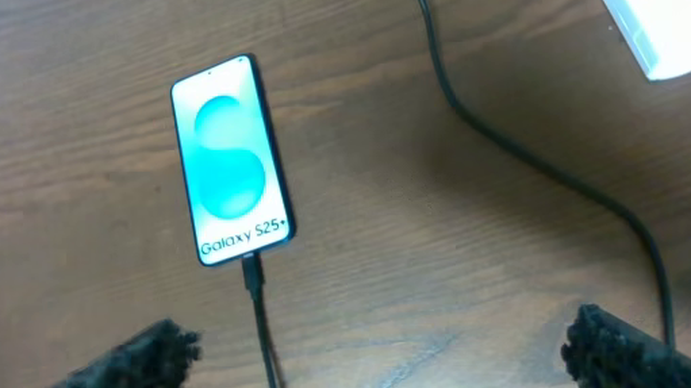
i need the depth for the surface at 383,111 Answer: 12.7 inches
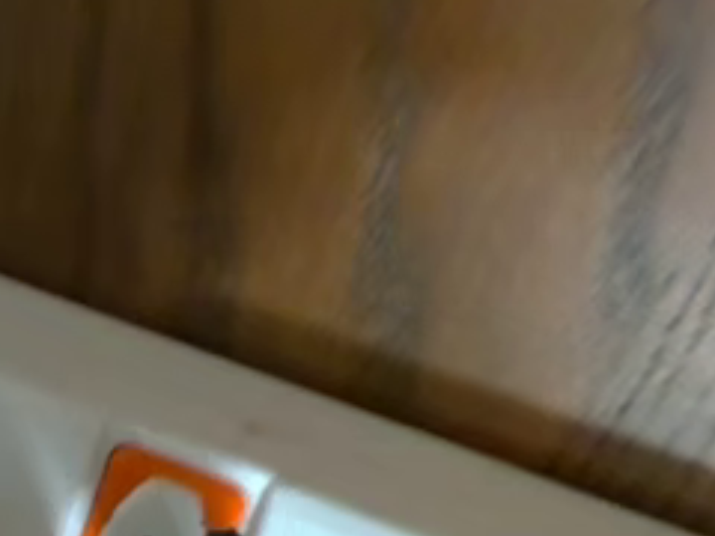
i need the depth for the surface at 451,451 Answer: 4.4 inches
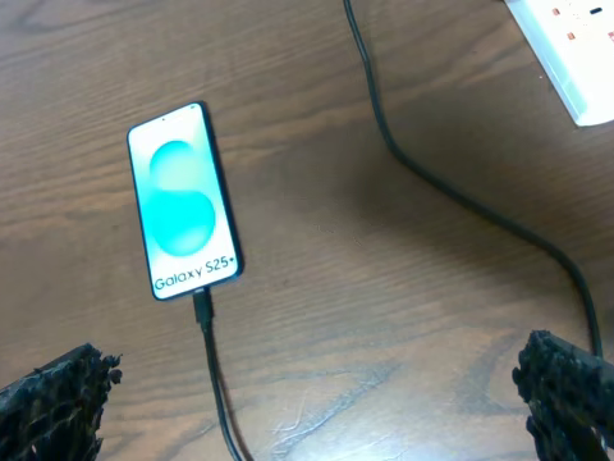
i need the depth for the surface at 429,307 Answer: 11.1 inches
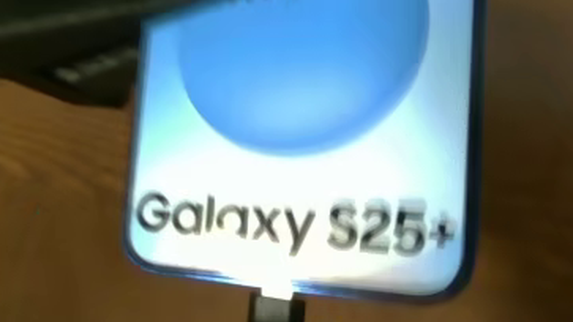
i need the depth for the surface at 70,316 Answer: 14.0 inches
